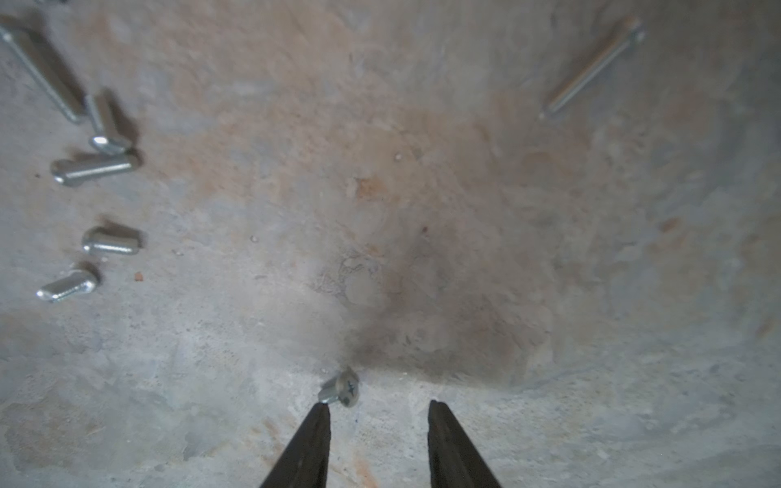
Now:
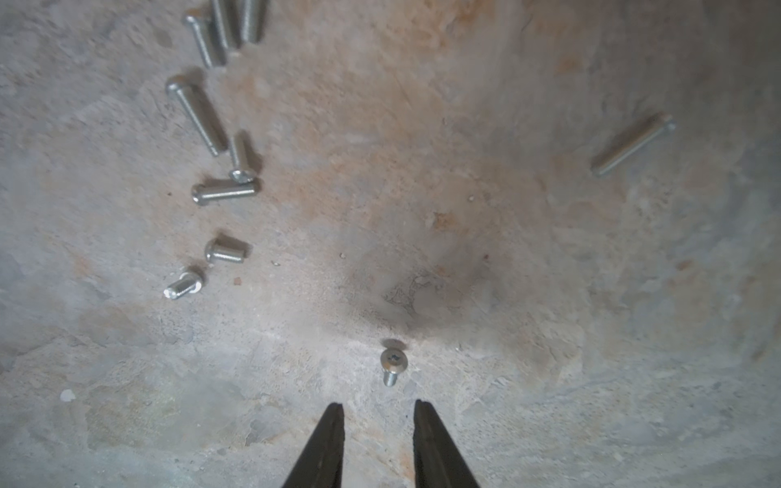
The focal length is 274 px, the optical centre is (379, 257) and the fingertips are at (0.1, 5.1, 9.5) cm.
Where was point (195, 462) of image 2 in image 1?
[133, 480]
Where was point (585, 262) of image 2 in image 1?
[546, 229]
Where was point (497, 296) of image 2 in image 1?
[443, 277]
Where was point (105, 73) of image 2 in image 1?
out of view
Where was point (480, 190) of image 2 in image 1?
[407, 146]
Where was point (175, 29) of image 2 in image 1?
out of view
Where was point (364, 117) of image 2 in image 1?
[252, 60]
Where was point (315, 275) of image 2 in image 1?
[226, 265]
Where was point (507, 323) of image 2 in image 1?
[458, 308]
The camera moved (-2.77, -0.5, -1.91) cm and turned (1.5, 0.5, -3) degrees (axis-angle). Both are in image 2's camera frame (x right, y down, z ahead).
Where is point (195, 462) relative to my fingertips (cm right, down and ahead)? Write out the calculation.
Match in image 1: (133, 480)
Lens distortion: small
With the camera's turn undone = (133, 480) rotated by (-1.5, -0.5, 3) degrees = (111, 480)
Disparity in x = 111 − 195 = -84 px
Pixels from centre = 111 − 379 = -268 px
Depth = (focal length × move right − pixels from centre × move ahead) / disparity = (274 × (-2.77) − (-268) × (-1.91)) / (-84) = (-758.98 − 511.88) / (-84) = -1270.86 / (-84) = 15.1 cm
Right of the camera ≈ -10.1 cm
Down from the camera ≈ 10.5 cm
From the fingertips = (right, down, depth) − fingertips = (-10.1, 10.5, 15.1) − (0.1, 5.1, 9.5) = (-10.2, 5.4, 5.6) cm
Between the fingers? no
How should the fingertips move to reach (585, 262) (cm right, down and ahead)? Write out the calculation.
Match in image 1: (546, 229)
Lens distortion: small
With the camera's turn undone = (546, 229) rotated by (-1.5, -0.5, 3) degrees = (543, 245)
Disparity in x = 543 − 585 = -42 px
Pixels from centre = 543 − 379 = 164 px
Depth = (focal length × move right − pixels from centre × move ahead) / disparity = (274 × (-2.77) − 164 × (-1.91)) / (-42) = (-758.98 − (-313.24)) / (-42) = -445.74 / (-42) = 10.6 cm
Right of the camera = (x − centre x) × depth / focal length = (585 − 379) × 10.6 / 274 = 8.0 cm
Down from the camera = (y − centre y) × depth / focal length = (262 − 257) × 10.6 / 274 = 0.2 cm
From the fingertips = (right, down, depth) − fingertips = (8.0, 0.2, 10.6) − (0.1, 5.1, 9.5) = (7.9, -4.9, 1.1) cm
Between the fingers? no
